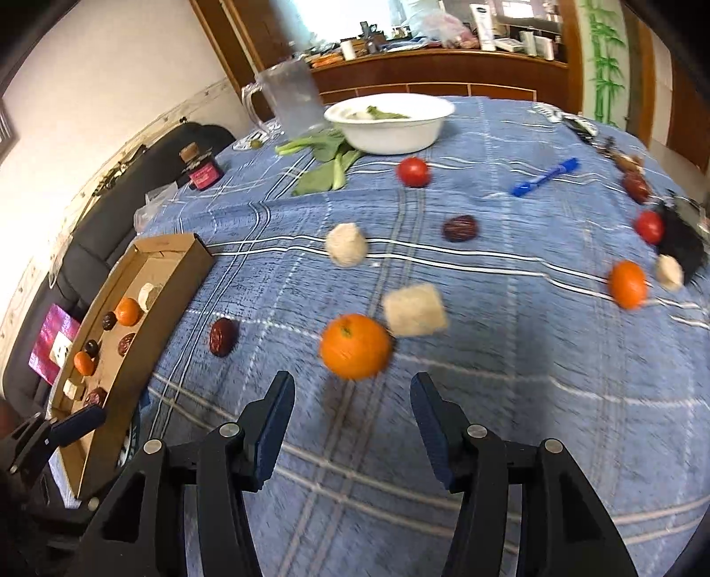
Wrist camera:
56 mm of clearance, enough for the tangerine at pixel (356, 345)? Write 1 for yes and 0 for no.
1

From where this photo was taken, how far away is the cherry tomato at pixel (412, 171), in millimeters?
220 mm

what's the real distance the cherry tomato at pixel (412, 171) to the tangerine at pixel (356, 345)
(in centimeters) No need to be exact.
17 cm

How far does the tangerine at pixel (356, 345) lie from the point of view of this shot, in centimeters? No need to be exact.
13 cm

